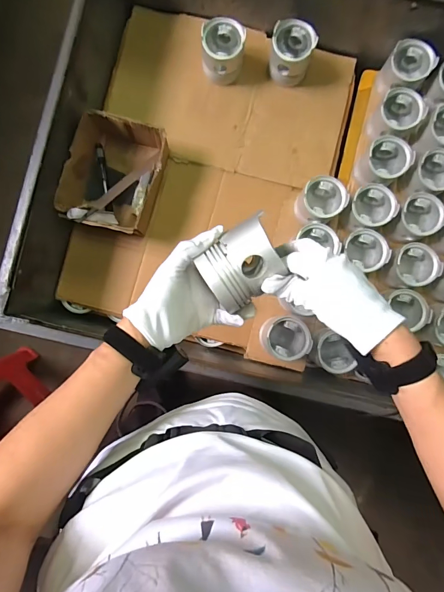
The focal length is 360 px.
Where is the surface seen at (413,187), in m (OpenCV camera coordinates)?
(0.388, -0.220, 0.726)

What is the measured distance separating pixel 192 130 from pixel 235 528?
74.1cm

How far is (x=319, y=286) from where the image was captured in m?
0.38

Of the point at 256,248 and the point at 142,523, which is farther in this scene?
the point at 256,248

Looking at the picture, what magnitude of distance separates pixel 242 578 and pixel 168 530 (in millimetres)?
87

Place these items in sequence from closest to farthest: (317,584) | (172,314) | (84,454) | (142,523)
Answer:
(317,584) → (142,523) → (84,454) → (172,314)

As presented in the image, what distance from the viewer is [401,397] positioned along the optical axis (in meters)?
0.36

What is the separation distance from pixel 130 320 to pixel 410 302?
0.58 m

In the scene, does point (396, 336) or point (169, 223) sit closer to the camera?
point (396, 336)

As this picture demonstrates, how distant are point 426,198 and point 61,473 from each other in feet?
2.44

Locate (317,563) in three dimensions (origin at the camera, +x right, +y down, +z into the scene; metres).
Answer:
(0.058, 0.161, 0.216)

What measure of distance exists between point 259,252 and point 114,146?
1.829 feet

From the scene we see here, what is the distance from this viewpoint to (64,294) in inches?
29.80

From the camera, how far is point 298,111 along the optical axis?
781 mm

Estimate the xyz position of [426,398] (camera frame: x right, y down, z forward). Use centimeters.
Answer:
(19.5, 9.8, 34.2)

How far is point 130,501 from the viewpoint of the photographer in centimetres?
30.7

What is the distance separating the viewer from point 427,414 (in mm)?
343

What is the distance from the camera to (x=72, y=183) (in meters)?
0.71

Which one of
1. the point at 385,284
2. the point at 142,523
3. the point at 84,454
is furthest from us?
the point at 385,284

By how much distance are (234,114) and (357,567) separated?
0.79 metres

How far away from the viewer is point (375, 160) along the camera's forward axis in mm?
721

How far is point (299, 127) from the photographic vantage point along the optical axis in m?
0.78
